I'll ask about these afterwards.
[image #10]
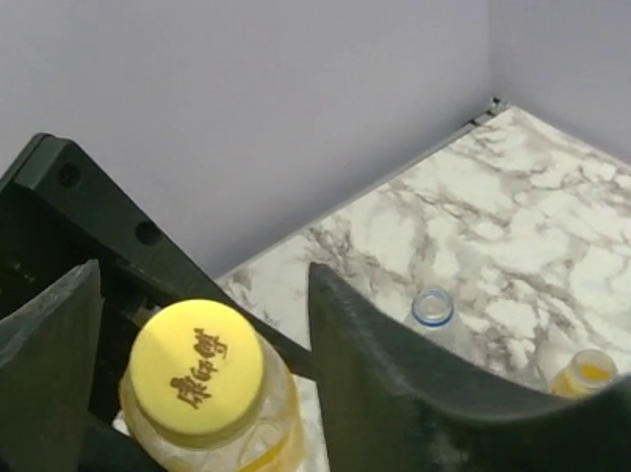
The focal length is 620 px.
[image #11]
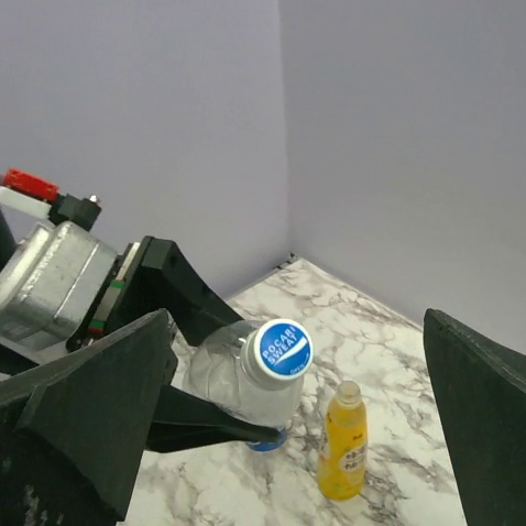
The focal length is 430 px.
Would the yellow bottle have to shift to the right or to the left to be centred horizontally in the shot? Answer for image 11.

Left

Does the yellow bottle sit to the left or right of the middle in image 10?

Left

